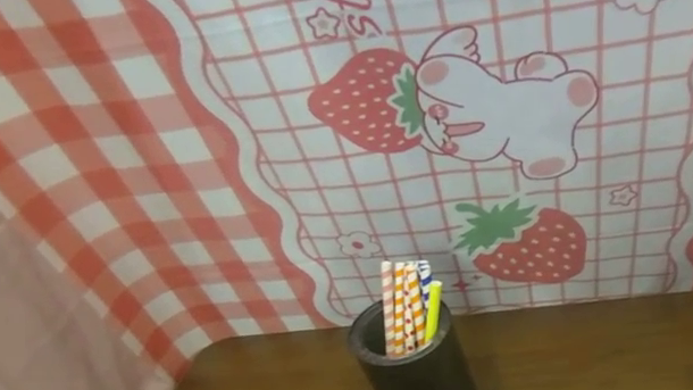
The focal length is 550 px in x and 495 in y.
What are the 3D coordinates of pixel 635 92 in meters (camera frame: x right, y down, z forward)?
(0.247, -0.099, 0.450)

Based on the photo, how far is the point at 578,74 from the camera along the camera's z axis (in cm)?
45.0

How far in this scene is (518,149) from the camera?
50.8 centimetres

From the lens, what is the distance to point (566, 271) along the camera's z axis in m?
0.604

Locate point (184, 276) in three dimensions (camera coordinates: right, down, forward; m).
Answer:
(-0.199, 0.115, 0.729)

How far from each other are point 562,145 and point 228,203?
14.04 inches

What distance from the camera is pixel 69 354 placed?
0.594 m

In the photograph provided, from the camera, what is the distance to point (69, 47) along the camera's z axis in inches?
21.08

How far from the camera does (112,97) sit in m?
0.565

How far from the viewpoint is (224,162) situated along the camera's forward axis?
58.9 centimetres

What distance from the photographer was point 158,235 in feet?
2.248

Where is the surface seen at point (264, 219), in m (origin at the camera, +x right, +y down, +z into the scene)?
(-0.088, 0.032, 0.637)

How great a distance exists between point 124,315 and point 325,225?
0.273 metres

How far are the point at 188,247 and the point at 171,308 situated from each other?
11.3 cm

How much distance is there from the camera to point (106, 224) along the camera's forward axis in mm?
670

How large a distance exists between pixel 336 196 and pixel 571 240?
26.0 centimetres

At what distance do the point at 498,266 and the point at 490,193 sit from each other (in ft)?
0.378

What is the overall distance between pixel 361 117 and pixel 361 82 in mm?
37
